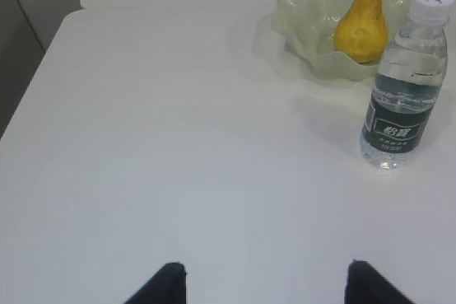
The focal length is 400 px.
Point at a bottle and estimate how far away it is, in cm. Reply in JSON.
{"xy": [414, 62], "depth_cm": 33.7}
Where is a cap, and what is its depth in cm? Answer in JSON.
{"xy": [435, 16], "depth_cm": 30.9}
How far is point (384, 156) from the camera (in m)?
0.41
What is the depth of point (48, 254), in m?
0.38
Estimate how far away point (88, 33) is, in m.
0.61
